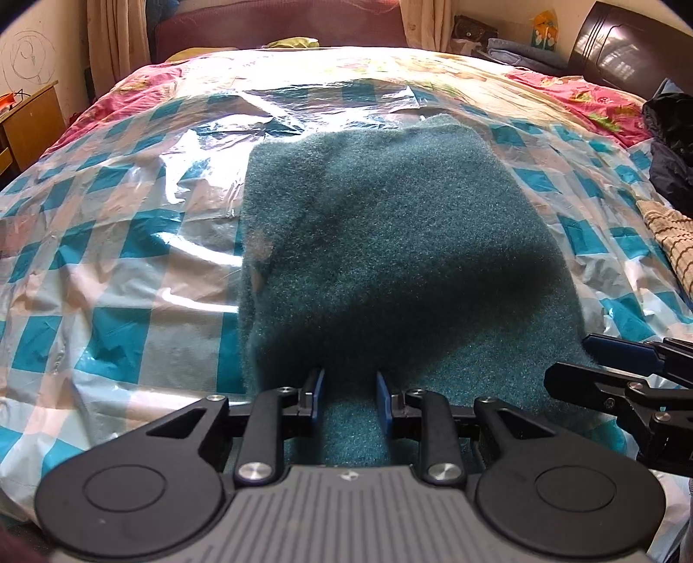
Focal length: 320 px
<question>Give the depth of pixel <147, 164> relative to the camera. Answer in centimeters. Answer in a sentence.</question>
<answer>I'd estimate 30.7 cm.</answer>
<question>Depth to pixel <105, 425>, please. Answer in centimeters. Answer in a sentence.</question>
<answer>It's about 14.2 cm away.</answer>
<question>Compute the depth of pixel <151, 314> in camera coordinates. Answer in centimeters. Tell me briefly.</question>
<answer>Estimated at 20.0 cm.</answer>
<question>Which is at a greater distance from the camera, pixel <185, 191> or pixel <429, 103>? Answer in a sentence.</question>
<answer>I think pixel <429, 103>.</answer>
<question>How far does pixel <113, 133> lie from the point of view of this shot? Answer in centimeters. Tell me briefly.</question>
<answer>40.8 cm from the camera.</answer>
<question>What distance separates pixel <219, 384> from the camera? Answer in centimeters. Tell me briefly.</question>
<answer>About 18.4 cm from the camera.</answer>
